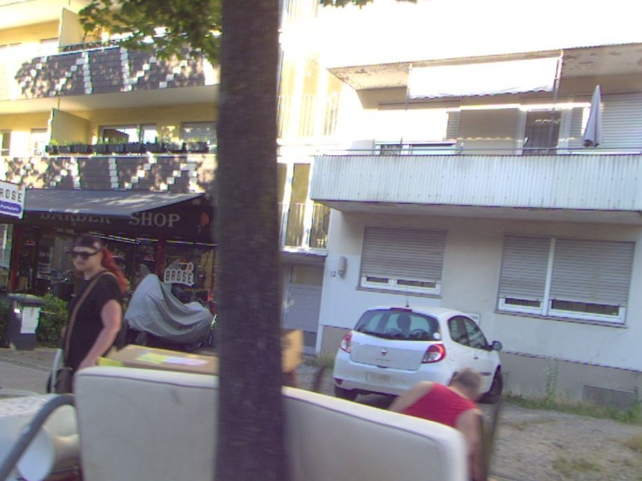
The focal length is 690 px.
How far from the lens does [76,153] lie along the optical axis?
19019 mm

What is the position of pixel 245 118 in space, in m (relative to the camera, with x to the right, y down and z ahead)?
(-0.31, -0.49, 2.96)

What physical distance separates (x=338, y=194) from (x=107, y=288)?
10.1 meters

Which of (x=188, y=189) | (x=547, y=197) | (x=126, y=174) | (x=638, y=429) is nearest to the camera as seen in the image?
(x=638, y=429)

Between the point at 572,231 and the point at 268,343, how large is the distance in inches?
460

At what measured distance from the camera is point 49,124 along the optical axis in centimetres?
2009

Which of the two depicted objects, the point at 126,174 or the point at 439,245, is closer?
the point at 439,245

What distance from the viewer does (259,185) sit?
2.92m

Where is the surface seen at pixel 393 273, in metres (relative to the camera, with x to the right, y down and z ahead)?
(1.62, 0.72, 15.28)

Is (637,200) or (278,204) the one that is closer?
(278,204)

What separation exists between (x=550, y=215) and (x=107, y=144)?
1395cm

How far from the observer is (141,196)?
1679cm

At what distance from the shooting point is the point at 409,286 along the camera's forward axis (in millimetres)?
15094

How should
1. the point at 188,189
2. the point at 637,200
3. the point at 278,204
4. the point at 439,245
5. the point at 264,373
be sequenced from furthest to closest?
the point at 188,189 > the point at 439,245 > the point at 637,200 > the point at 278,204 > the point at 264,373

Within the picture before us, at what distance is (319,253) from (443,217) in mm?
3244

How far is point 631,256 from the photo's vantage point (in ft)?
41.8

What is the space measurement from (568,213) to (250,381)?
1079 cm

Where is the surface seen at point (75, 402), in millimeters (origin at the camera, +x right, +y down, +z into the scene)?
(-1721, 1094, 4781)

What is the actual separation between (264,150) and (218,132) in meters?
0.21

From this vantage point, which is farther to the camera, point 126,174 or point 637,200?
point 126,174

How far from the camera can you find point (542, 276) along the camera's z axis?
44.4ft

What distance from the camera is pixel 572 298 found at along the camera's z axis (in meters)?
13.2

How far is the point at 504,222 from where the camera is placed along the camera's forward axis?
1408cm
